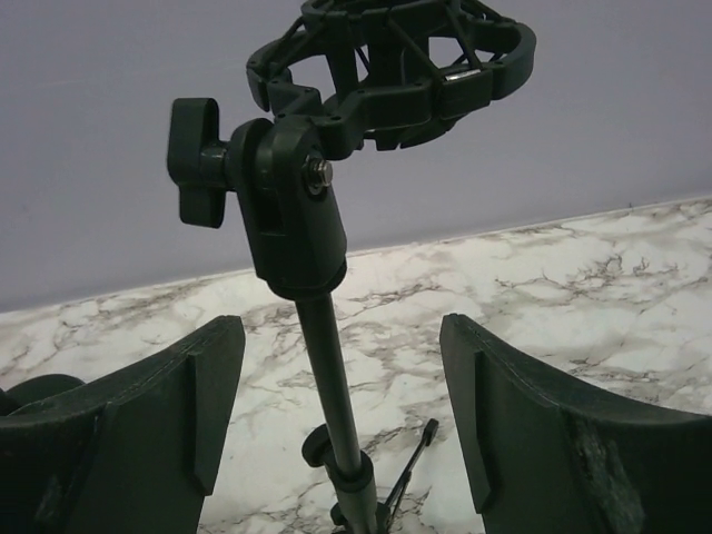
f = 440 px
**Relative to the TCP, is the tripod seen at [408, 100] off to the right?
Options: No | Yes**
Yes

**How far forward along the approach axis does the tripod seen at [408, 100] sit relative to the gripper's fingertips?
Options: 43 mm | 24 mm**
24 mm

